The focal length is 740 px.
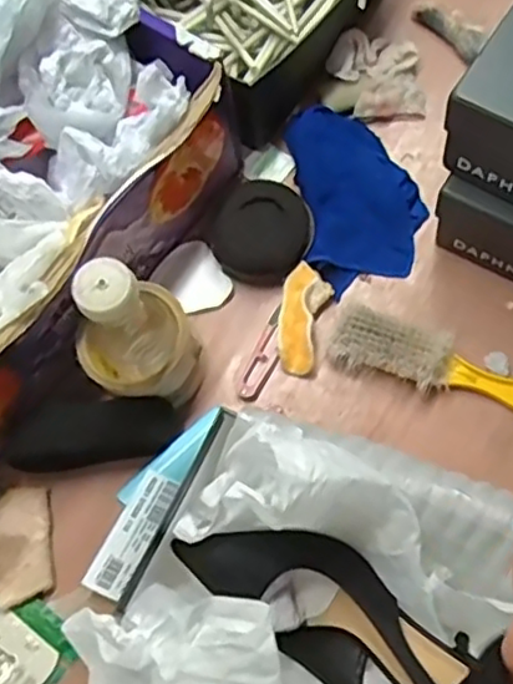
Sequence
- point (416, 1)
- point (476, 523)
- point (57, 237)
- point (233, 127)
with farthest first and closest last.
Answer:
point (416, 1) → point (233, 127) → point (57, 237) → point (476, 523)

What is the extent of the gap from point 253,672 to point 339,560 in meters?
0.10

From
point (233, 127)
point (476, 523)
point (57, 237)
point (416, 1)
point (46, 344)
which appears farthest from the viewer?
point (416, 1)

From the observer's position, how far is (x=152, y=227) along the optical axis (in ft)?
1.99

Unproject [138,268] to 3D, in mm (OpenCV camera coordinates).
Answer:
(-100, -63, 644)

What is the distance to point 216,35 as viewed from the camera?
0.68 m

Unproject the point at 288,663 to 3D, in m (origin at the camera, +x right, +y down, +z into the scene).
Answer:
(0.023, 0.221, 0.518)

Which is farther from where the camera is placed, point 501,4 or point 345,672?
point 501,4

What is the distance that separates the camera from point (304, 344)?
61.9 centimetres

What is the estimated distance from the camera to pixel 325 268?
0.65 meters

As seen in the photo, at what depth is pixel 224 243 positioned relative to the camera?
2.133 feet

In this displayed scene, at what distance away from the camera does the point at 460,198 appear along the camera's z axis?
58.0cm

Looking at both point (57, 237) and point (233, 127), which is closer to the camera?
point (57, 237)

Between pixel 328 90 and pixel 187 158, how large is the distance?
0.645ft

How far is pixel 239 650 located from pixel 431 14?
60.6cm

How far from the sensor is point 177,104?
1.856ft

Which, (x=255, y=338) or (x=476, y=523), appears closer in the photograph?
(x=476, y=523)

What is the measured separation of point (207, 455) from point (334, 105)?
0.38 m

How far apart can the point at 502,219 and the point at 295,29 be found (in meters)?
0.26

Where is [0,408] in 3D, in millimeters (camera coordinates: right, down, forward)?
(-195, 50, 586)

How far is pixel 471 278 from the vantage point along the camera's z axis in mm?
644

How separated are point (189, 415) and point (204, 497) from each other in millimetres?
100

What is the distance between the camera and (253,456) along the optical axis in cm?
52.3
